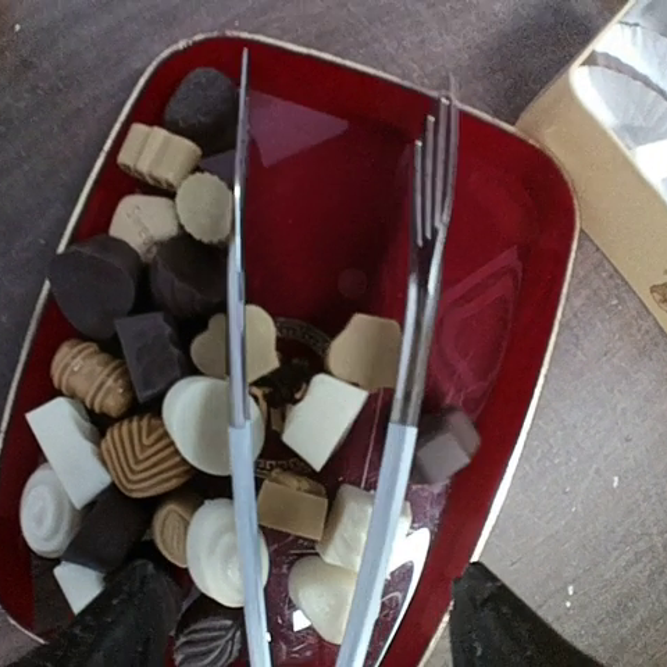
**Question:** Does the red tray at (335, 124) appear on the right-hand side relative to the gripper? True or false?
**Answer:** True.

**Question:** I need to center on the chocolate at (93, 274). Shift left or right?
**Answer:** Left.

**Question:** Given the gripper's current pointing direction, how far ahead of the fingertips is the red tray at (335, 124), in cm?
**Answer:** Roughly 12.2 centimeters.

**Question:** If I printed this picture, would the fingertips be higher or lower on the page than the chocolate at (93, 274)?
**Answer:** Lower.

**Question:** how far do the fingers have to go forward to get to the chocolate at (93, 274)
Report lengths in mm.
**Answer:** Roughly 67 millimeters.

